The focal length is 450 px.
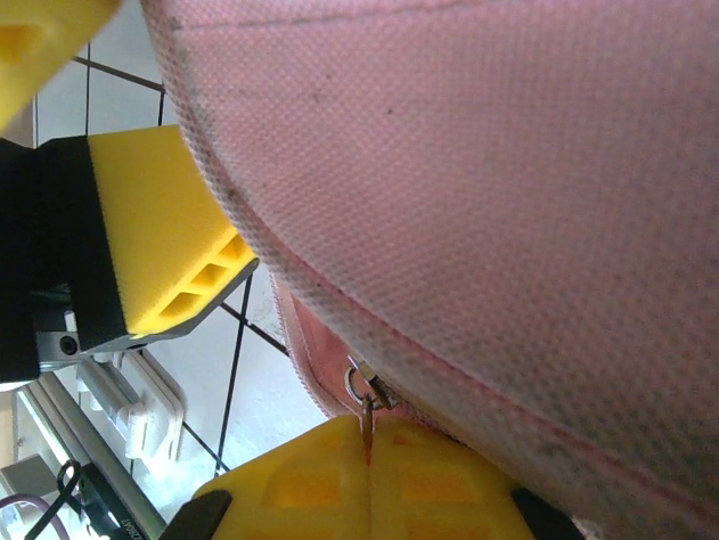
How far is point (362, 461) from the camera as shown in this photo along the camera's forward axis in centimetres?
7.1

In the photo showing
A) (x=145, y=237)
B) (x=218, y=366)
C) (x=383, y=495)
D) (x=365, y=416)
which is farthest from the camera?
(x=218, y=366)

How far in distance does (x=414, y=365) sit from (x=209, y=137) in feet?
0.182

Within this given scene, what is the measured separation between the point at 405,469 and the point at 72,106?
0.384m

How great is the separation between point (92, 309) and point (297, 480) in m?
0.079

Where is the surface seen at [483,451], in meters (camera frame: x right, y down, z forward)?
(0.020, 0.029, 0.070)

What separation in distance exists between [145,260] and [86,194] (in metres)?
0.028

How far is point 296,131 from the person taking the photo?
3.09 inches

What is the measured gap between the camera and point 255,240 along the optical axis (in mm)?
83

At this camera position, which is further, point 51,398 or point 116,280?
point 51,398

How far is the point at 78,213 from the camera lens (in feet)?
0.396

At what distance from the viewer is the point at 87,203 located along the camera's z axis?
4.73 inches

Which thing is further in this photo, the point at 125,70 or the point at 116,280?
the point at 125,70

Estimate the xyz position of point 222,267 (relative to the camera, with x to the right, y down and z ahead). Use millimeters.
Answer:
(-37, -1, 122)

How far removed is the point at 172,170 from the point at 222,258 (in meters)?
0.025

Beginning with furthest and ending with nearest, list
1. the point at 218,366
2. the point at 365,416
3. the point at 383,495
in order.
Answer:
the point at 218,366 > the point at 365,416 > the point at 383,495

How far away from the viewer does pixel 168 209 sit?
0.112 m

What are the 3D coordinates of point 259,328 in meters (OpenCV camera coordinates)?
(-0.052, 0.030, 0.232)

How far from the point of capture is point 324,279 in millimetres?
77

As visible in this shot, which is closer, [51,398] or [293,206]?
[293,206]

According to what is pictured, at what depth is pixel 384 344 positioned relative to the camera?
0.073 m

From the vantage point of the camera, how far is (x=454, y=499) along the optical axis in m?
0.061

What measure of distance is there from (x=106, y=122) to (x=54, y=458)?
0.371 metres
